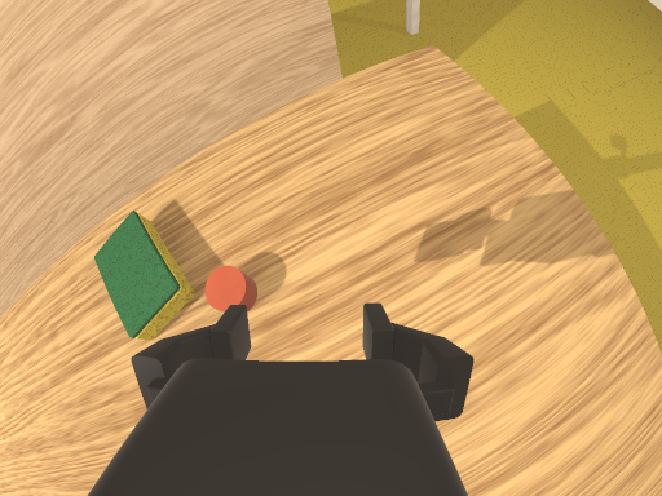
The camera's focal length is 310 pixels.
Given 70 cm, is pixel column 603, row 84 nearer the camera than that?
No

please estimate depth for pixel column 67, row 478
21 cm

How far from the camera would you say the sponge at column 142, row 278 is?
24 cm

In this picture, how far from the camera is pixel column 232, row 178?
29 cm

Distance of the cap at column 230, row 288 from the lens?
23 cm

